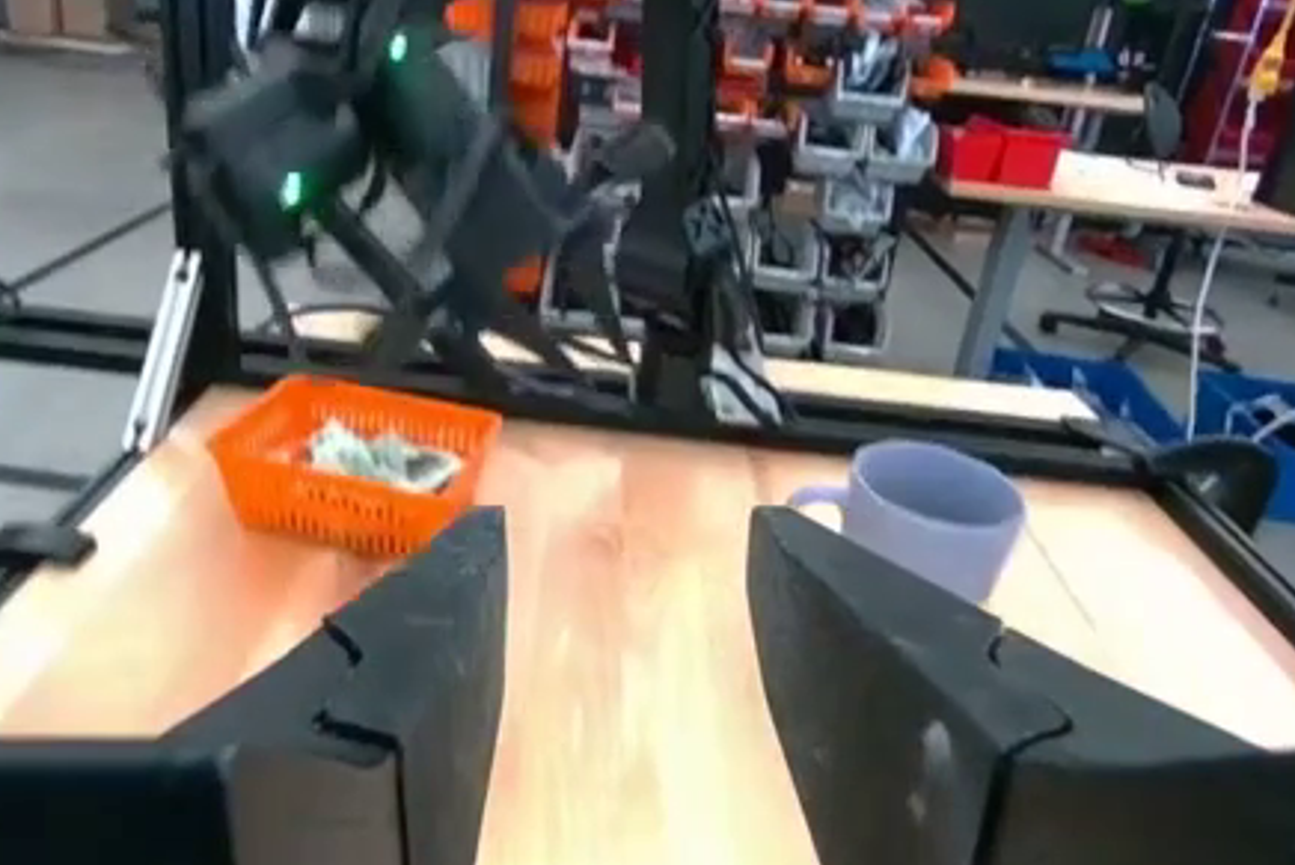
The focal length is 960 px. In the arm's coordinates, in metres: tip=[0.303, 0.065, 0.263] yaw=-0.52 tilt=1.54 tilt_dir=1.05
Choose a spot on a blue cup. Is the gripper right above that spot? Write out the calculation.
Blue cup: pixel (919, 524)
Where the gripper would land: below the image
Error right in the image: about 0.190 m
Error up in the image: about 0.314 m
Image right, in the arm's axes = (cos(yaw), sin(yaw)) = (cos(-0.52), sin(-0.52)) = (0.868, -0.497)
Image up, in the arm's axes = (-sin(yaw), cos(yaw)) = (0.497, 0.868)
Move = error right * image right + error up * image up = 0.190 * (0.868, -0.497) + 0.314 * (0.497, 0.868) = (0.321, 0.178) m
Goal = tip + move = (0.303, 0.065) + (0.321, 0.178) = (0.624, 0.243) m
Length of the move = sqrt(0.321^2 + 0.178^2) = 0.367 m
Lined up (within 0.02 m)? 0.367 >= 0.02, so no
